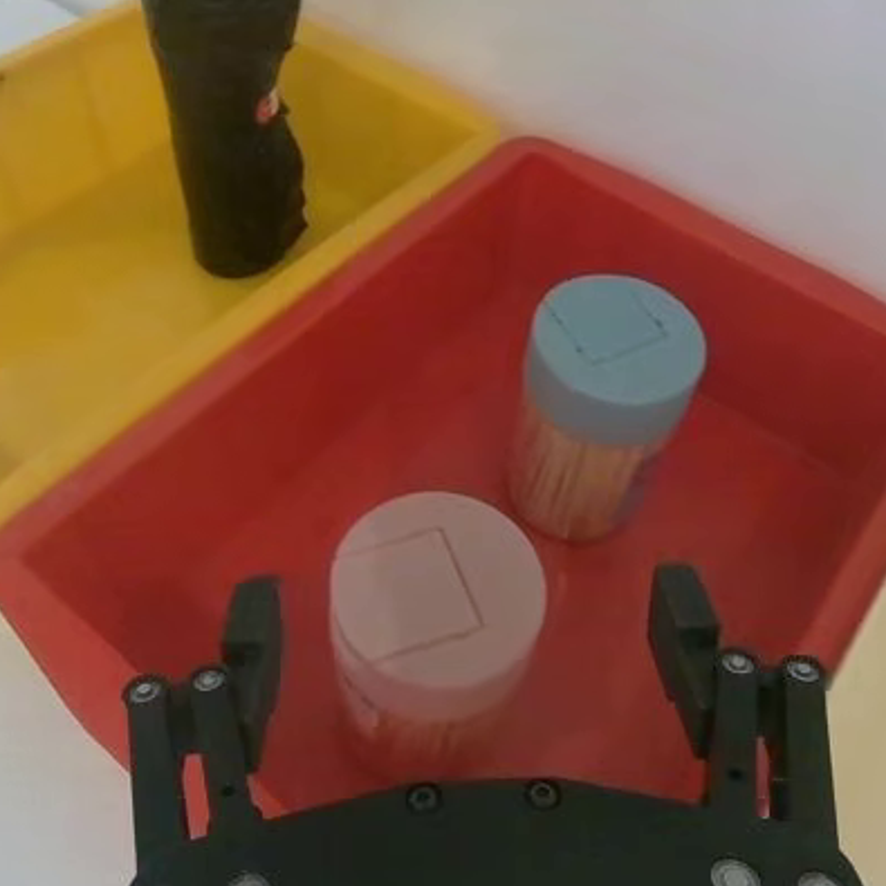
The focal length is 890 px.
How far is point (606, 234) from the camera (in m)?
0.324
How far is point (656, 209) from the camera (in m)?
0.310
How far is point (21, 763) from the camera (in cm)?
25.1
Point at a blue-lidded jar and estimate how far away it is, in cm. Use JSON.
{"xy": [615, 360], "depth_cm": 24.6}
